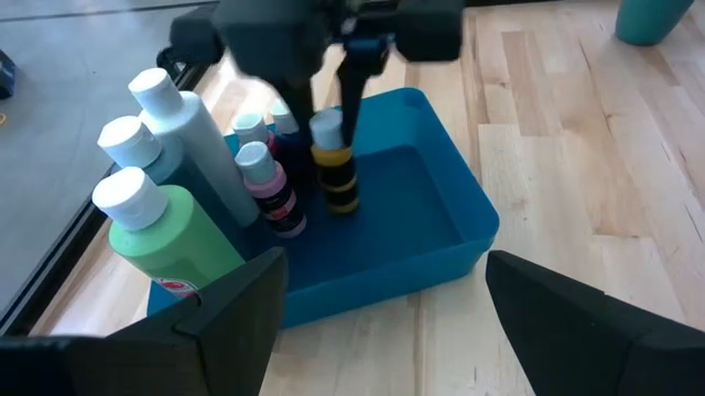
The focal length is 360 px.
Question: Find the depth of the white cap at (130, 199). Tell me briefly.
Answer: Estimated at 17.2 centimetres.

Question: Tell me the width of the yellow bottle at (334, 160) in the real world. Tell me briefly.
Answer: Approximately 2.9 centimetres.

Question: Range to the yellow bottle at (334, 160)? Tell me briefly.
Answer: About 28.6 centimetres from the camera.

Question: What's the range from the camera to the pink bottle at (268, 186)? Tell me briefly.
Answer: The camera is 28.5 centimetres from the pink bottle at (268, 186).

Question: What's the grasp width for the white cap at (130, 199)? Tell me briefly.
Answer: 3.1 centimetres wide.

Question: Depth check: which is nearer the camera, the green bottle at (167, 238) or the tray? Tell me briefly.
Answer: The nearer one is the green bottle.

